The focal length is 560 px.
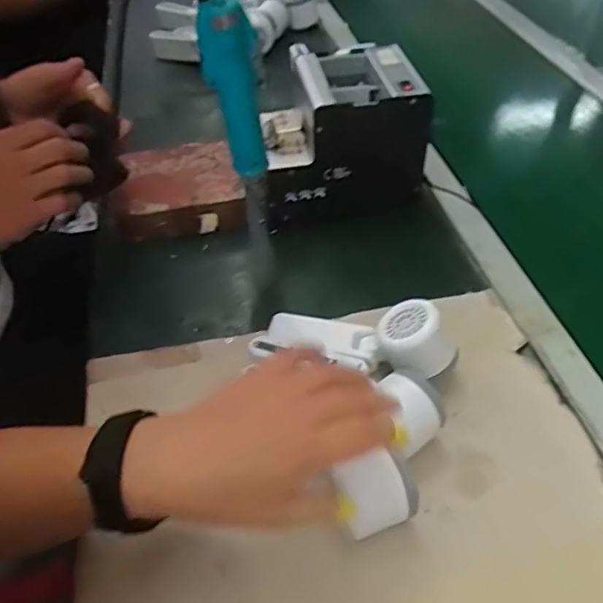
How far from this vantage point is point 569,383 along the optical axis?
0.489 metres

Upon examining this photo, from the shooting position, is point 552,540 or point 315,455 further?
point 552,540

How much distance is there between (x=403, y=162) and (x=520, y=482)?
33.7cm

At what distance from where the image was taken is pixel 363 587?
38.2cm

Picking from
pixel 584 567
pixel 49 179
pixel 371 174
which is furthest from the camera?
pixel 371 174

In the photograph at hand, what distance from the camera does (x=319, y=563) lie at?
0.390 meters

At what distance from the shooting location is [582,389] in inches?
19.12

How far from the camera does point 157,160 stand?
2.136ft

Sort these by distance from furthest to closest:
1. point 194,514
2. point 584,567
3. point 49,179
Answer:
1. point 49,179
2. point 584,567
3. point 194,514

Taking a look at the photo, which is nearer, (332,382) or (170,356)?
(332,382)

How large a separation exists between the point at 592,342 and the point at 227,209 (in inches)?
48.83

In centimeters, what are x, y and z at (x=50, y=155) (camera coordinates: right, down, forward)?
(-20.8, -12.0, 46.5)

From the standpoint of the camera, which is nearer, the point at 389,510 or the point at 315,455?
the point at 315,455

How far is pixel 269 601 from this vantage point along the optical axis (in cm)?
37.8

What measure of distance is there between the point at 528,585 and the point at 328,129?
0.420 metres

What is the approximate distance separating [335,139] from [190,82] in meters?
0.383

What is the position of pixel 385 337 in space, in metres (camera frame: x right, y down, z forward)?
(0.070, 0.030, 0.471)

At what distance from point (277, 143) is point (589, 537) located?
45.0 centimetres

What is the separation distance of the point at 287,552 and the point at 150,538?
97mm

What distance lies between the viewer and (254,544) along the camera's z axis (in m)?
0.398

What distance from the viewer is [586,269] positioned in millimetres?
1454

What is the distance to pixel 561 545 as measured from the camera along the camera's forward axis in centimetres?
40.2

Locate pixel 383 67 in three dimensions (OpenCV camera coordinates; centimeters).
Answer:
(8.7, -24.8, 59.6)
